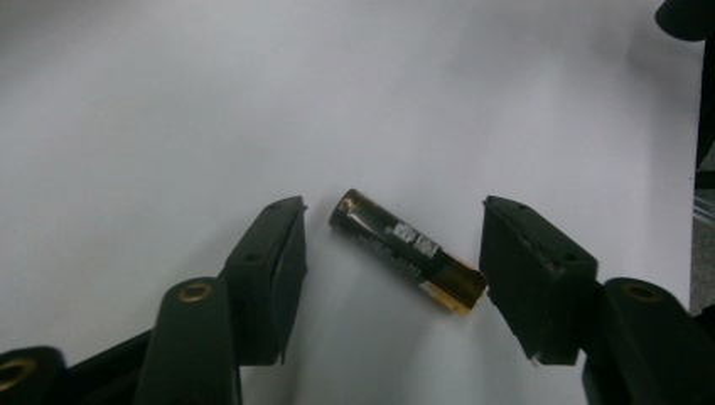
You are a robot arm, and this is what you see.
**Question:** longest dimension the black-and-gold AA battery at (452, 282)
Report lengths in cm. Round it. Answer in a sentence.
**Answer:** Along its longest axis, the black-and-gold AA battery at (452, 282) measures 5cm.

